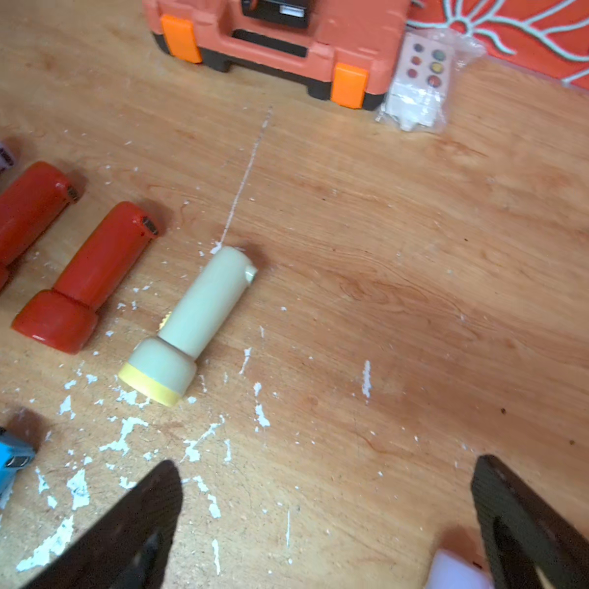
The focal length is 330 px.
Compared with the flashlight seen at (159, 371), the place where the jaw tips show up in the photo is lower.
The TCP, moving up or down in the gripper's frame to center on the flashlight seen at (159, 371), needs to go 6.6 centimeters down.
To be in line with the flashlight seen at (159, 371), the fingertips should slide 12.1 centimeters left.
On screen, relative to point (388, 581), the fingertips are higher.
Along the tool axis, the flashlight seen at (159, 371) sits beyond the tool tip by 12.0 centimeters.
